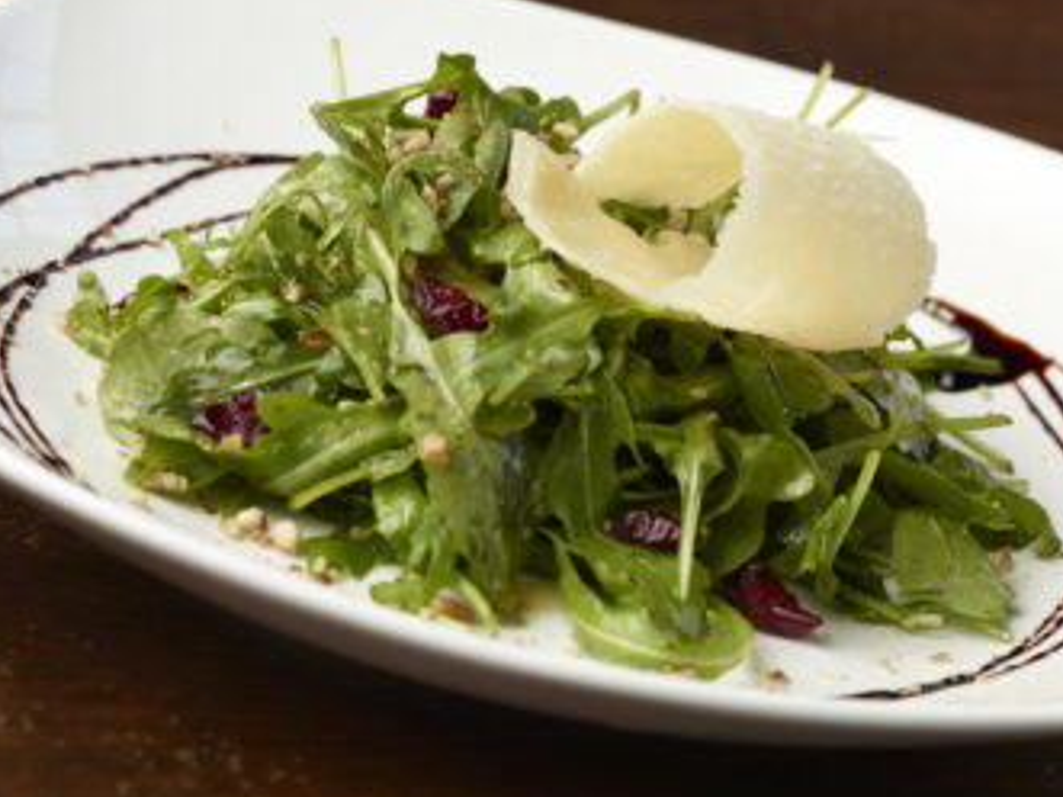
Question: which is larger the green salad greens at (541, 412) or the parmesan cheese sliver at (765, 249)
Answer: green salad greens

Question: What is the direct line distance between the parmesan cheese sliver at (765, 249) and the green salad greens at (541, 412) (cm)? Leave out the unit.
Answer: 4.9

